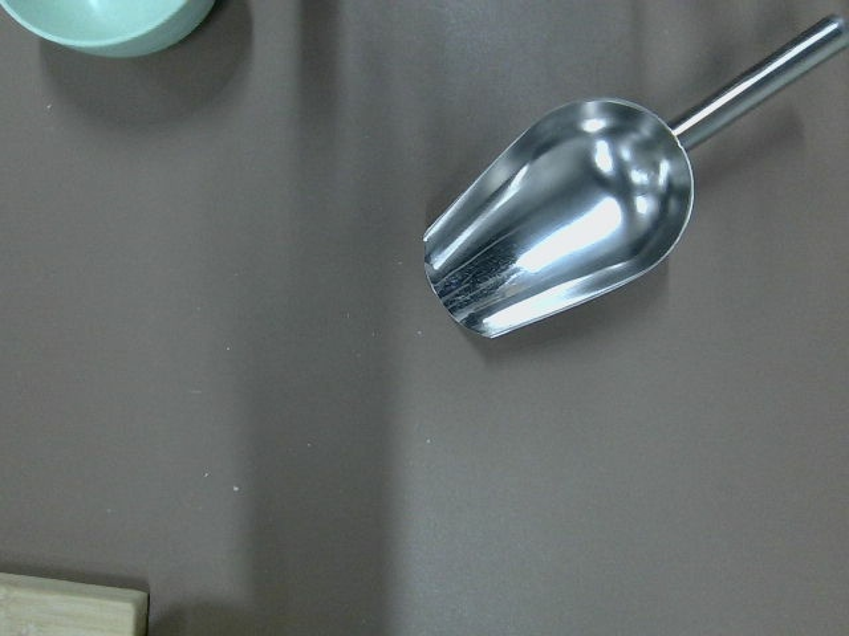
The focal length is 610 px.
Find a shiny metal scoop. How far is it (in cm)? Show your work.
Location: (565, 219)
Opposite edges: (610, 99), (679, 238)
Size in the image = sqrt((679 - 610)^2 + (238 - 99)^2) = 155 px
Actual size ≈ 7.9 cm
Distance from the camera = focal length * actual size / size in the image = 610 * 7.9 / 155 = 31.1 cm
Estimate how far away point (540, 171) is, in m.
0.324
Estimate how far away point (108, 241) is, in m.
0.372
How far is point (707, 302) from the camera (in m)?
0.346
